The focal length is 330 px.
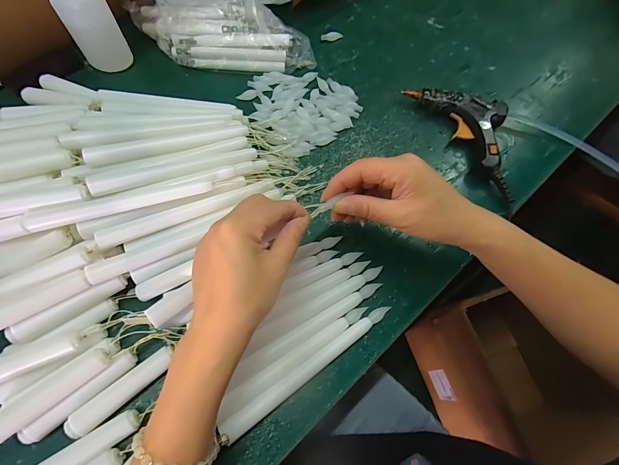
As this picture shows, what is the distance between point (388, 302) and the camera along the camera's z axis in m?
0.31

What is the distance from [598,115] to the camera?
1.355 ft

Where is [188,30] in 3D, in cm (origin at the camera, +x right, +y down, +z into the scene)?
(-14.6, -24.4, 39.4)

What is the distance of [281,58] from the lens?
403mm

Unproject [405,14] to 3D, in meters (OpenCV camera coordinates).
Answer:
(0.141, -0.321, 0.481)

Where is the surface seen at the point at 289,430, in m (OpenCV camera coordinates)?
(-0.017, 0.164, 0.270)

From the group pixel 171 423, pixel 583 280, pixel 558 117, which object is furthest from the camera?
pixel 558 117

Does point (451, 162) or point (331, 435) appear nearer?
point (451, 162)

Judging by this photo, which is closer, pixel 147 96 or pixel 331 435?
pixel 147 96

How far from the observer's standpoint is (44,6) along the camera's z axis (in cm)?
33.9

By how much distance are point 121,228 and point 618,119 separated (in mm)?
979

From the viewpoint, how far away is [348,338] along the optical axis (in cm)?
29.4

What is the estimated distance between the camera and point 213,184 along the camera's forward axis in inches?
11.96

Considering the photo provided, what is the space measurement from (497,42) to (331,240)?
1.294 ft

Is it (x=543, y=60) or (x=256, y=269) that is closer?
(x=256, y=269)

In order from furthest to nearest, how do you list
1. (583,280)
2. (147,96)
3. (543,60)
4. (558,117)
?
(543,60), (558,117), (147,96), (583,280)

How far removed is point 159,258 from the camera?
0.30 m

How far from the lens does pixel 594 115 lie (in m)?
0.41

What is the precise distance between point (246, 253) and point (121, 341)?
0.16m

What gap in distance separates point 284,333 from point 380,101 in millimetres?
303

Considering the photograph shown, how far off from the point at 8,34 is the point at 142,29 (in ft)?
0.46

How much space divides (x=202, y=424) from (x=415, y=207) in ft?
0.69

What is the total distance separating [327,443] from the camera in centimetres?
45.1
